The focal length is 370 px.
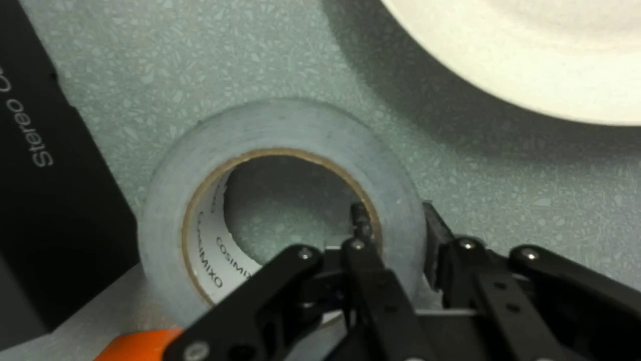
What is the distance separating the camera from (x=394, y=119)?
0.622 ft

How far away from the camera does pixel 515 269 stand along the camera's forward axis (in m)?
0.121

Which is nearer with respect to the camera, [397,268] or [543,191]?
[397,268]

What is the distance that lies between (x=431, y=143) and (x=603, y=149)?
0.084 metres

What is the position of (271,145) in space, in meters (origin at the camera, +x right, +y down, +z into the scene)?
(-0.020, -0.014, 0.144)

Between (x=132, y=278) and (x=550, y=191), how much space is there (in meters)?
0.243

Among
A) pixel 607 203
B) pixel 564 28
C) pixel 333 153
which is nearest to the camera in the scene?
pixel 333 153

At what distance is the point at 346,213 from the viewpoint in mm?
204

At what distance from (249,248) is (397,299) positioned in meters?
0.136

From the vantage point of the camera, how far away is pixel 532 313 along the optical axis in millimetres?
87

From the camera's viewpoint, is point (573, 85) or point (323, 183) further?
point (323, 183)

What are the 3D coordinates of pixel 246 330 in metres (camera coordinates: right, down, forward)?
(-0.018, 0.036, 0.089)

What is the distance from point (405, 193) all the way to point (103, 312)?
205 mm

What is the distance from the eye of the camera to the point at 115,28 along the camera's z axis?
189 mm

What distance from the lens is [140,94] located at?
197 mm

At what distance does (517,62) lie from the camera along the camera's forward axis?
0.160 meters

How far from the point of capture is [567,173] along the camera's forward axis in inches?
7.45

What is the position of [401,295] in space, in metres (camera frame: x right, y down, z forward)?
(0.020, 0.029, 0.094)

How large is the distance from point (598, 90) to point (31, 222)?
242 millimetres

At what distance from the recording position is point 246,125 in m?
0.145

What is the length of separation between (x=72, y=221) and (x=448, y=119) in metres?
0.188

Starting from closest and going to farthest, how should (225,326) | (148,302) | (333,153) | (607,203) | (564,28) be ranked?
(225,326) → (333,153) → (564,28) → (607,203) → (148,302)

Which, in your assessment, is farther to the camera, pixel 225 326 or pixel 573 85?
pixel 573 85
